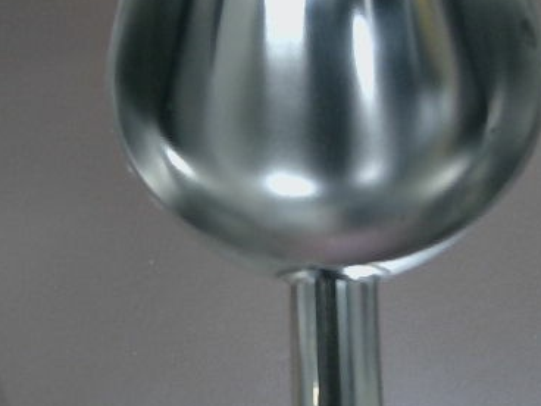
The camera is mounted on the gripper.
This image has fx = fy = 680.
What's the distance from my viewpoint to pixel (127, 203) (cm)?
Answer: 34.6
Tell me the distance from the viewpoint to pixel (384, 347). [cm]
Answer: 37.4
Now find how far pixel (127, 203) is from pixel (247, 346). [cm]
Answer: 10.2
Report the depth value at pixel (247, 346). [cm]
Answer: 37.1
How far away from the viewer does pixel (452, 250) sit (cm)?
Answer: 35.7
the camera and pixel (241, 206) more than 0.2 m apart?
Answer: Nope.
